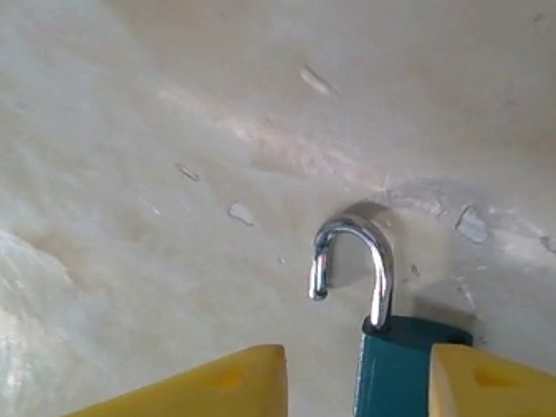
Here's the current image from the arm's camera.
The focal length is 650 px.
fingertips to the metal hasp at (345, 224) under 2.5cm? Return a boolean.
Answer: false
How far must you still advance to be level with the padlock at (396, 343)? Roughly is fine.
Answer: ~4cm
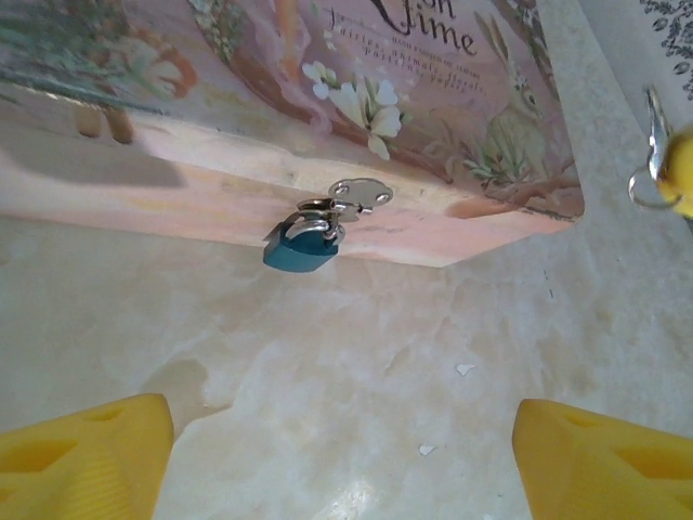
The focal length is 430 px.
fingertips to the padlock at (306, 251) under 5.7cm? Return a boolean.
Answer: false
